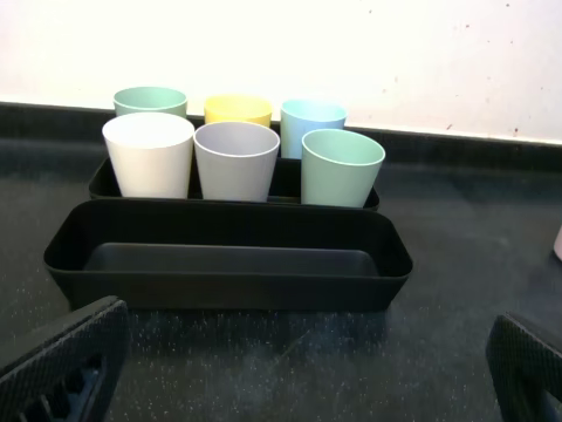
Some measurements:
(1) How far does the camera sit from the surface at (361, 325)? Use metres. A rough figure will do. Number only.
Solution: 0.28
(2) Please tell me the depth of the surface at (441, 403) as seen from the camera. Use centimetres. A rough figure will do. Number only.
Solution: 24
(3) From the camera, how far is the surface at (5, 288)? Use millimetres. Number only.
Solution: 283
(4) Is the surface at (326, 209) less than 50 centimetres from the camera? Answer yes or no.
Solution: Yes.
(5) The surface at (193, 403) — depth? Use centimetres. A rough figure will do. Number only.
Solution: 22
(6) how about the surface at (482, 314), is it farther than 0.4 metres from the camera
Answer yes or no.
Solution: No.
